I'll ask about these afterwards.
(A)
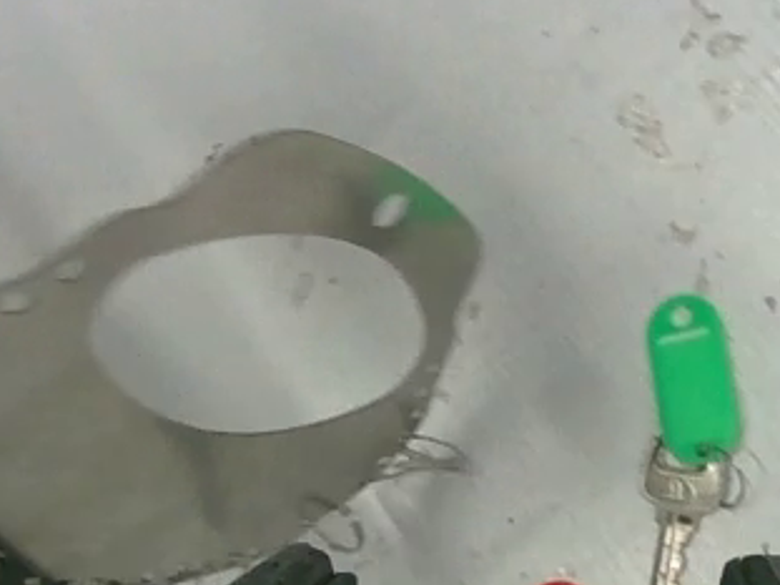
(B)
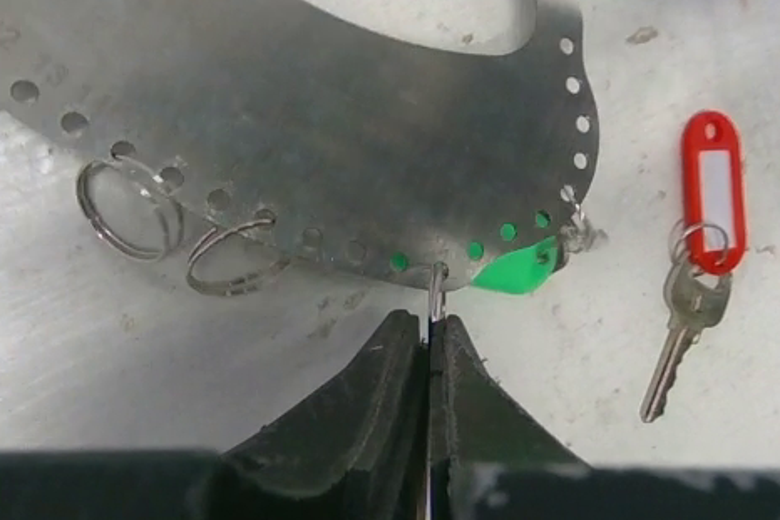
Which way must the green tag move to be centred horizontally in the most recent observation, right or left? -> Left.
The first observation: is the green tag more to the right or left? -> Right.
